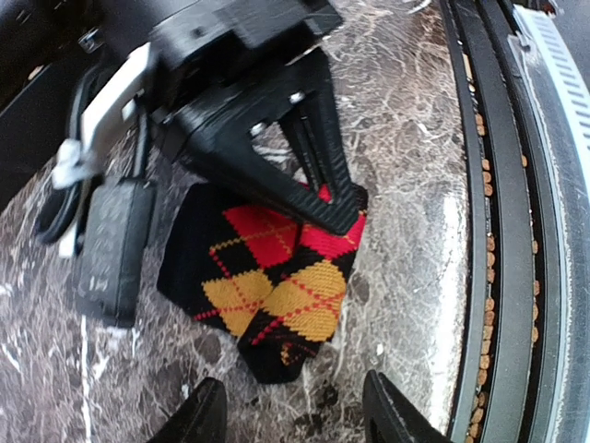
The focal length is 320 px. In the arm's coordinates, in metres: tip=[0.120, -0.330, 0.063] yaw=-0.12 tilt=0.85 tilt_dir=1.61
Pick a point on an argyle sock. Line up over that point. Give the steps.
Argyle sock: pixel (254, 274)
Going straight down, the gripper lands at: (314, 378)
Offset right in the picture ≈ -0.029 m
Offset up in the picture ≈ 0.054 m
Picture right, in the arm's axes = (cos(yaw), sin(yaw)) = (cos(-0.12), sin(-0.12)) = (0.993, -0.120)
Picture up, in the arm's axes = (-sin(yaw), cos(yaw)) = (0.120, 0.993)
Move = offset right × picture right + offset up × picture up = -0.029 × (0.993, -0.120) + 0.054 × (0.120, 0.993) = (-0.022, 0.057) m
New position = tip + move = (0.120, -0.330) + (-0.022, 0.057) = (0.098, -0.273) m
Length of the move = √((-0.022)² + 0.057²) = 0.061 m
Lined up to begin with (within 0.02 m)? 0.061 ≥ 0.02, so no
